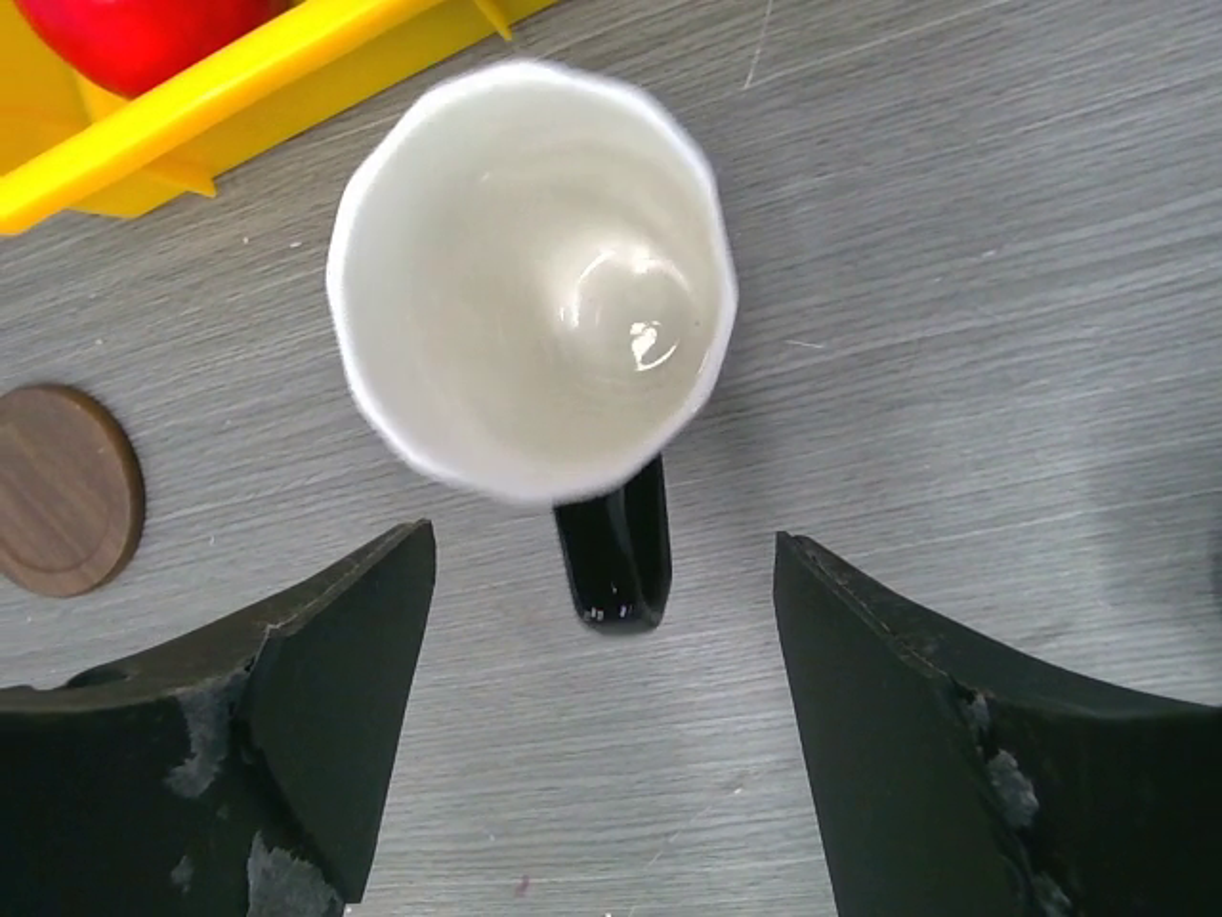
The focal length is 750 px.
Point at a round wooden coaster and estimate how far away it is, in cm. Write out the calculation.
Location: (69, 472)
Opposite edges: (72, 390), (72, 595)
Apparent span = 595 - 390 = 205 px
Real span ~ 8.6 cm
Depth = focal length * real span / apparent span = 750 * 8.6 / 205 = 31.5 cm
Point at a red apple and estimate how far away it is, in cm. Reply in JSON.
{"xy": [125, 46], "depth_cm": 22.4}
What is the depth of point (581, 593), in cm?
16.2
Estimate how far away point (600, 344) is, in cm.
24.2
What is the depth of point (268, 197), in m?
0.28
